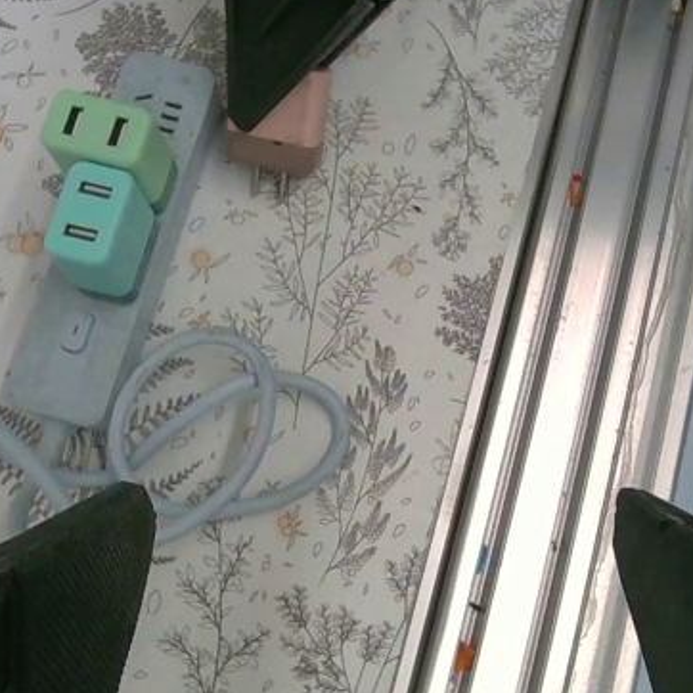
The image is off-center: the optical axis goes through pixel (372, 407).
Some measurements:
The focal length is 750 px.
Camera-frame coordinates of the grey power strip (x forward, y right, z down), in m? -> (0.315, -0.123, -0.025)
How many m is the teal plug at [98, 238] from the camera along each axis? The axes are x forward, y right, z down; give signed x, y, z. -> (0.280, -0.103, -0.063)
